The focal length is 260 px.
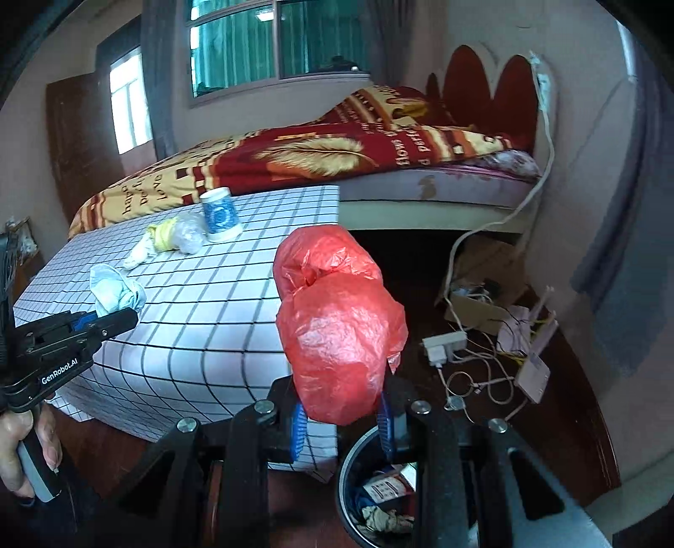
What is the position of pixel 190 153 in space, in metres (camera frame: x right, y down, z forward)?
(-0.866, -0.789, 1.159)

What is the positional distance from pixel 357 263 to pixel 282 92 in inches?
86.40

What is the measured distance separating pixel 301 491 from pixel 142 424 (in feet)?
1.224

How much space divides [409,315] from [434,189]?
420mm

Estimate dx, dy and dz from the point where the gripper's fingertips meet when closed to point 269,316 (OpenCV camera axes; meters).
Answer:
(-0.076, -0.009, 0.138)

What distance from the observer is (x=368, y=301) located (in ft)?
0.322

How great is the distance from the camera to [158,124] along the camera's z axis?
145.6 cm

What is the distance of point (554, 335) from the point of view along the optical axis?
0.659 m

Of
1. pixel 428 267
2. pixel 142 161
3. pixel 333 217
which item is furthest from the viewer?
pixel 142 161

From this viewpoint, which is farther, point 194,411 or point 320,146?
point 320,146

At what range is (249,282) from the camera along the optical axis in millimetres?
319

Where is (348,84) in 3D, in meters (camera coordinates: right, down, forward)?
(0.069, -1.624, 1.562)

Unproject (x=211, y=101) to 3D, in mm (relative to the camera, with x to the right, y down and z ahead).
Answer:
(-1091, -1601, 1561)

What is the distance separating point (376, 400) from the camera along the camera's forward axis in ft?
0.308

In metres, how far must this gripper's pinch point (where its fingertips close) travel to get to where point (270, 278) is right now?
0.217

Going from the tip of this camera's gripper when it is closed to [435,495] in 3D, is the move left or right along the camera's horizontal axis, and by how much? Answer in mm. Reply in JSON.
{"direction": "right", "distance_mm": 21}

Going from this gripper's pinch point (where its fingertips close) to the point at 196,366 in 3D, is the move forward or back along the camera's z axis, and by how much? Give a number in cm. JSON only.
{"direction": "forward", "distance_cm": 9.5}

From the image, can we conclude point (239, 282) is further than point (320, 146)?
No

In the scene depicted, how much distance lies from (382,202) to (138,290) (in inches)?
26.72

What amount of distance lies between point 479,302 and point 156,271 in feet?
2.761

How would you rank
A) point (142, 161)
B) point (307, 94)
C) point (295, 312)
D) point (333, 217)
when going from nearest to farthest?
point (295, 312), point (333, 217), point (307, 94), point (142, 161)

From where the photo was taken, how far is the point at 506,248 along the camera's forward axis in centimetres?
82.7

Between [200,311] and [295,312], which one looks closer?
[295,312]

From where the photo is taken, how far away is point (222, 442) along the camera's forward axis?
6.5 cm

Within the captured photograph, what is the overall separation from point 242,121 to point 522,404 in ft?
8.021

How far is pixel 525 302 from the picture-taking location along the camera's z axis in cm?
82.8

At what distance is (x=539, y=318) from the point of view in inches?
28.78
